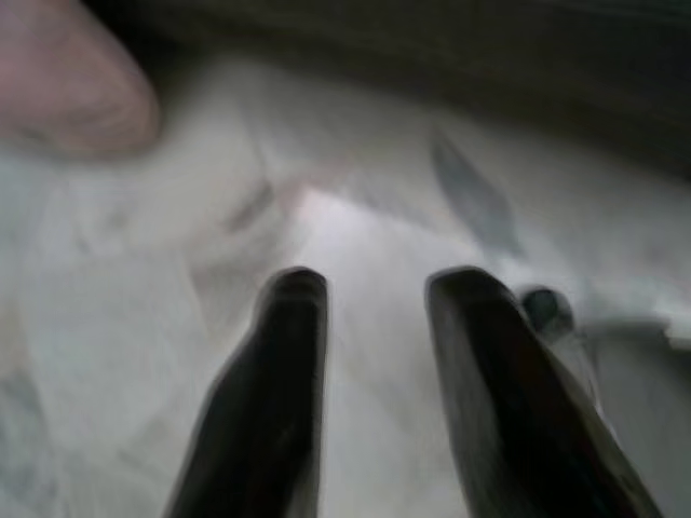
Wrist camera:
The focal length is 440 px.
the spot at (189, 110) camera distance: 84.8 cm
the spot at (82, 173) camera depth: 85.6 cm
less depth (the spot at (491, 280) vs the spot at (102, 159)): The spot at (491, 280)
